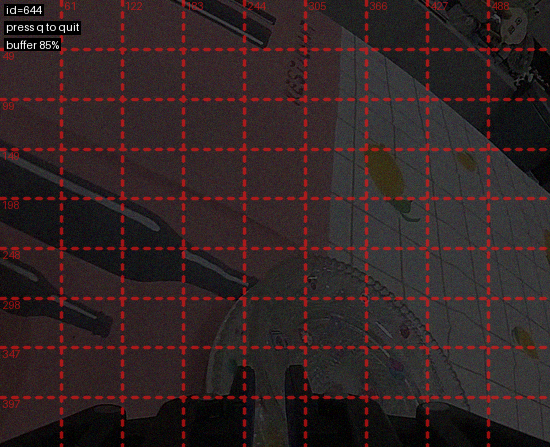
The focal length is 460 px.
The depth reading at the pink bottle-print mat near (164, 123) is 271 millimeters.
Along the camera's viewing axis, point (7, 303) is 165 millimeters out.
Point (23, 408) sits 147 millimeters from the camera.
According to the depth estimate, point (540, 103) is 1326 millimeters from the camera.
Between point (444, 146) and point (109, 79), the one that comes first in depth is point (109, 79).
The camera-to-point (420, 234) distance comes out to 363 millimeters.
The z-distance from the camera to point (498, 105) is 1548 millimeters.
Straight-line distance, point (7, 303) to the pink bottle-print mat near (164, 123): 148 millimeters.
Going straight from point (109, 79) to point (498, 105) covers 1638 millimeters.
